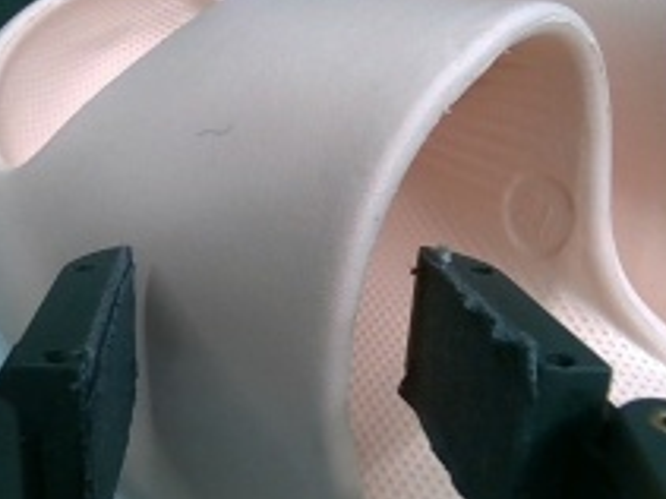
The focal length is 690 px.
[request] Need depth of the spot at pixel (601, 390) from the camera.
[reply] 7.4 centimeters.
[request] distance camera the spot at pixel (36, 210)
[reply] 13.8 centimeters.
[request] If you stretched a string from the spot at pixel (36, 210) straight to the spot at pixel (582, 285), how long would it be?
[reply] 12.6 centimeters.
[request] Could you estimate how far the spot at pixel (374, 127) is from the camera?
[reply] 9.0 centimeters.
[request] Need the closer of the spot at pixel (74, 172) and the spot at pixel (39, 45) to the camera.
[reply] The spot at pixel (74, 172).
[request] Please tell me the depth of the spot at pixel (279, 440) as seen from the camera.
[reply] 9.6 centimeters.
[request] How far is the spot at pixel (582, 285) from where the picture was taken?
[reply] 17.2 centimeters.
